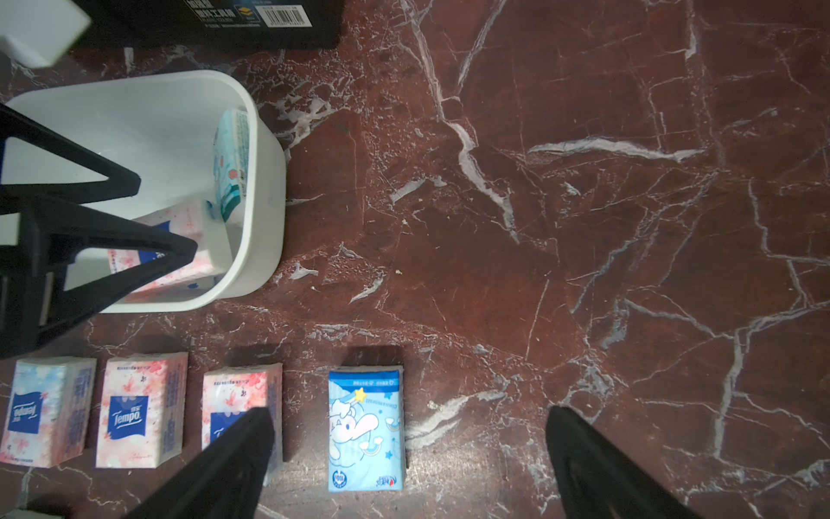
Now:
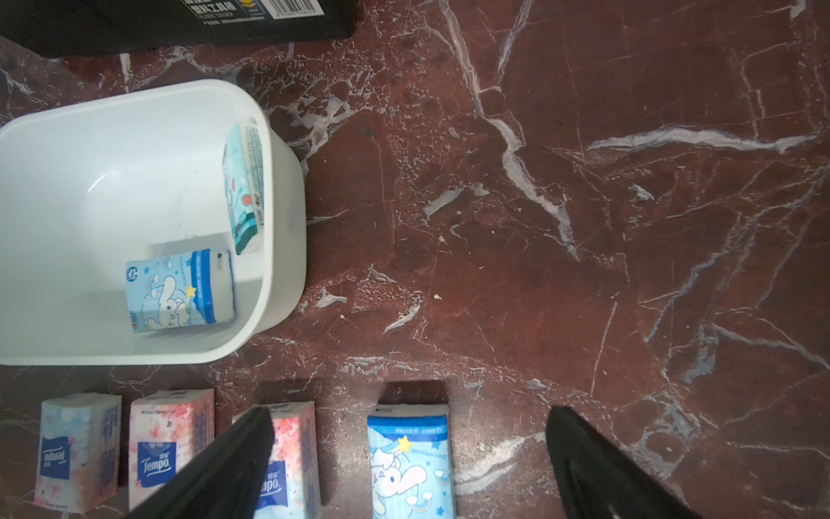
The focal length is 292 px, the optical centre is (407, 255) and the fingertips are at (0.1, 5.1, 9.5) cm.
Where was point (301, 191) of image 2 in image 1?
[282, 175]
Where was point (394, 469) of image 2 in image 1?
[350, 417]
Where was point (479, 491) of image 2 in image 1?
[427, 446]
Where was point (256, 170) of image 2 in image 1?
[243, 150]
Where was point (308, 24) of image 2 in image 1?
[298, 34]
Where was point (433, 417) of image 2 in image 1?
[387, 371]
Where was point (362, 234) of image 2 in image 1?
[335, 216]
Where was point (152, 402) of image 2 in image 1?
[128, 359]
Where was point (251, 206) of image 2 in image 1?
[236, 180]
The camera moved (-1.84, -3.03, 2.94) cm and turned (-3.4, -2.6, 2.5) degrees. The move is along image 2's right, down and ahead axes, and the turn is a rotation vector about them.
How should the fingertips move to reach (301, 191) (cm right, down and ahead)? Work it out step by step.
In image 1: (282, 175)
Lens distortion: small
With the camera's turn undone = (282, 175) rotated by (3.4, 2.6, -2.5) degrees = (292, 163)
Disparity in y = 163 - 191 = -28 px
Pixels from centre = 163 - 255 = -92 px
Depth = (focal length * move down - pixels from centre * move ahead) / disparity = (292 * (-3.03) - (-92) * 2.94) / (-28) = (-884.76 - (-270.48)) / (-28) = -614.28 / (-28) = 21.9 cm
Right of the camera: about -8.0 cm
Down from the camera: about -4.4 cm
Offset = (right, down, depth) - fingertips = (-8.0, -4.4, 21.9) - (0.1, 5.1, 9.5) = (-8.1, -9.5, 12.4) cm
Between the fingers? no
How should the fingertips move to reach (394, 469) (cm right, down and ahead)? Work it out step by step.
In image 1: (350, 417)
Lens distortion: small
With the camera's turn undone = (350, 417) rotated by (3.4, 2.6, -2.5) degrees = (372, 396)
Disparity in y = 396 - 469 = -73 px
Pixels from centre = 396 - 255 = 141 px
Depth = (focal length * move down - pixels from centre * move ahead) / disparity = (292 * (-3.03) - 141 * 2.94) / (-73) = (-884.76 - 414.54) / (-73) = -1299.3 / (-73) = 17.8 cm
Right of the camera: about -0.8 cm
Down from the camera: about 12.2 cm
Offset = (right, down, depth) - fingertips = (-0.8, 12.2, 17.8) - (0.1, 5.1, 9.5) = (-0.9, 7.1, 8.3) cm
Between the fingers? no
